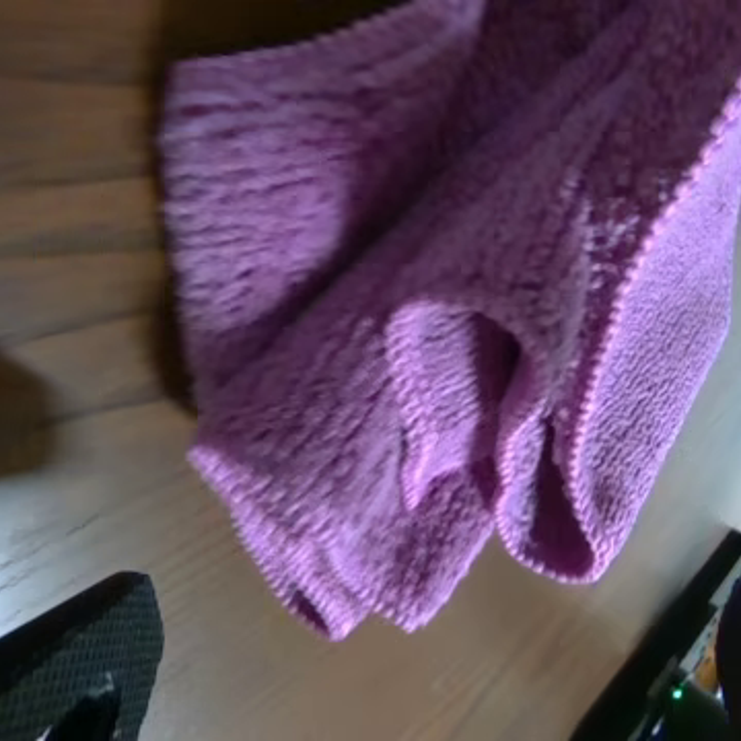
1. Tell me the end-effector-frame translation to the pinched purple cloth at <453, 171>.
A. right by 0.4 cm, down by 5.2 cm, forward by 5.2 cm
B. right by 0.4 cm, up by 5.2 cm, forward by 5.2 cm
B.
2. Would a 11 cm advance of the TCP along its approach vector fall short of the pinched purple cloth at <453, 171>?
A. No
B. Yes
A.
